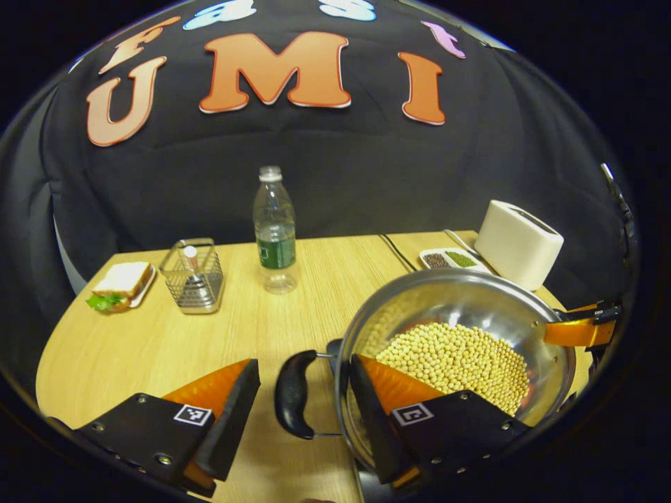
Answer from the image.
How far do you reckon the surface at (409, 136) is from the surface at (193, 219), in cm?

around 66.4 centimetres

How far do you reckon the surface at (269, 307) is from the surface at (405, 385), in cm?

around 28.7 centimetres

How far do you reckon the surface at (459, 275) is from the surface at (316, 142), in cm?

around 46.9 centimetres

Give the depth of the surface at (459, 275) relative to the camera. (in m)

around 0.230 metres

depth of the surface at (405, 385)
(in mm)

around 97 millimetres

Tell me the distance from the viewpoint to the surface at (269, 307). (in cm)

around 34.3 centimetres

